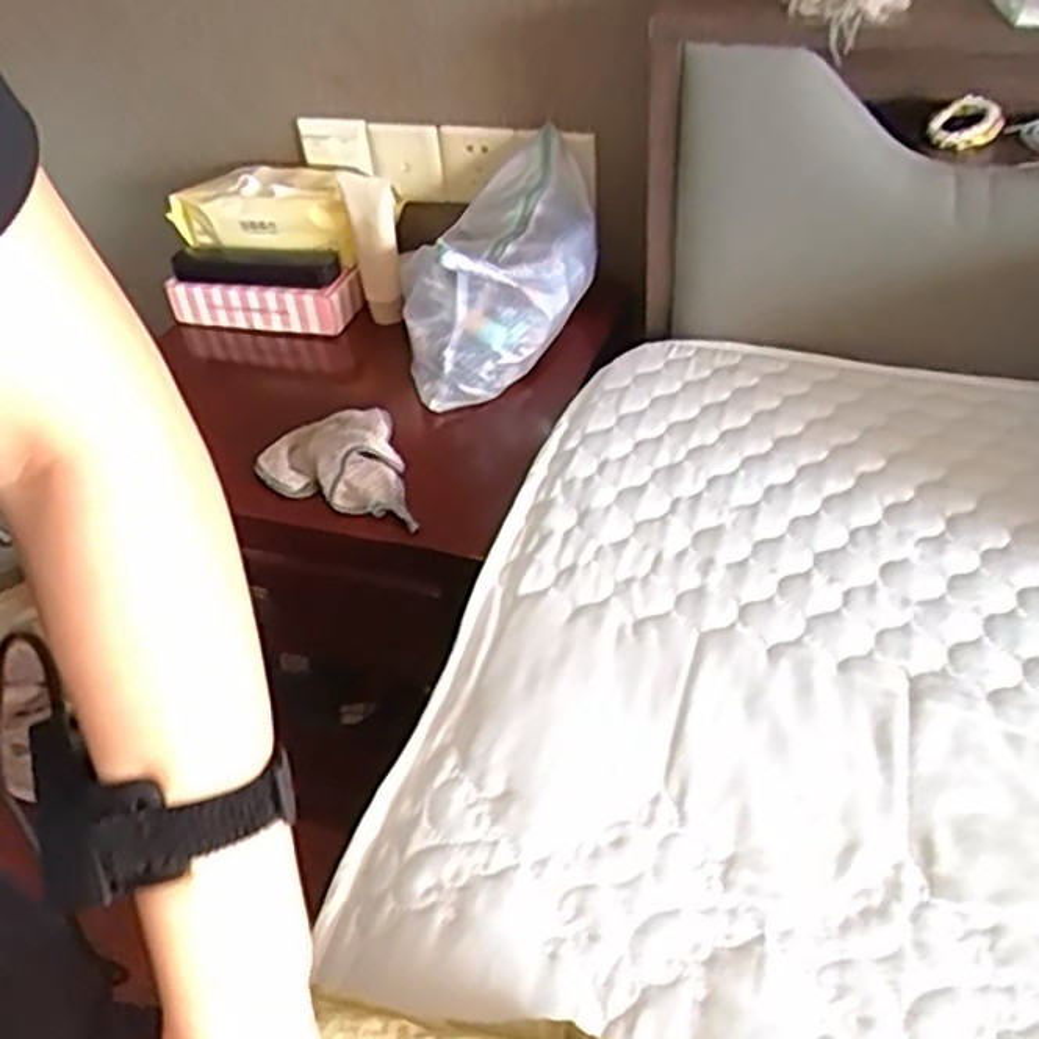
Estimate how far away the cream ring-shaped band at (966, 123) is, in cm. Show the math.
Edges: (927, 124), (1005, 123)
True span: about 6.6 cm
Span in pixels = sqrt((1005 - 927)^2 + (124 - 123)^2) = 78 px
Focal length: about 940 px
Depth = focal length * true span / span in pixels = 940 * 6.6 / 78 = 79.5 cm
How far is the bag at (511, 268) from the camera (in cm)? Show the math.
Edges: (411, 372), (590, 194)
True span: about 24.3 cm
Span in pixels = sqrt((590 - 411)^2 + (372 - 194)^2) = 252 px
Depth = focal length * true span / span in pixels = 940 * 24.3 / 252 = 90.6 cm
